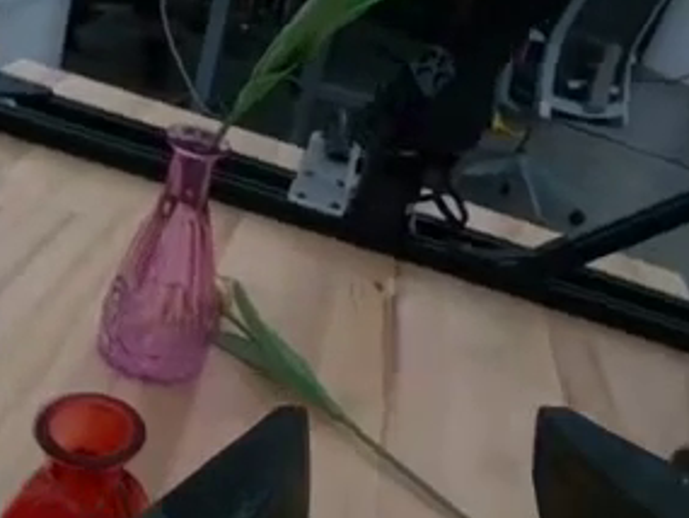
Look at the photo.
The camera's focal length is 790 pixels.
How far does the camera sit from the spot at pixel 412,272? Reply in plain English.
About 69.2cm.
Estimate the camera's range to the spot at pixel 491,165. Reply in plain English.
Approximately 337.4cm.
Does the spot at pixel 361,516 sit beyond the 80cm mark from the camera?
no
